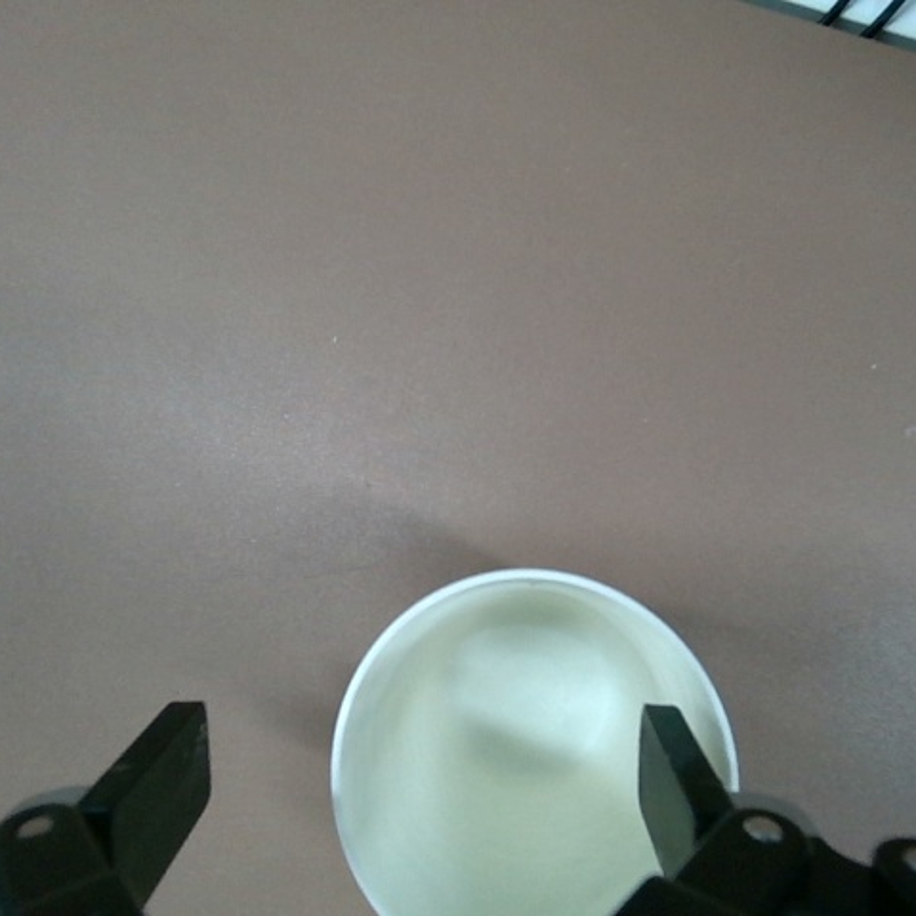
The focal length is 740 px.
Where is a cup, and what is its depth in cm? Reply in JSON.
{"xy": [491, 716], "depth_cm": 20.4}
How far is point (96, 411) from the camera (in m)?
0.24
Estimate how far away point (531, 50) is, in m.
0.24
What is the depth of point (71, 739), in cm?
22.8
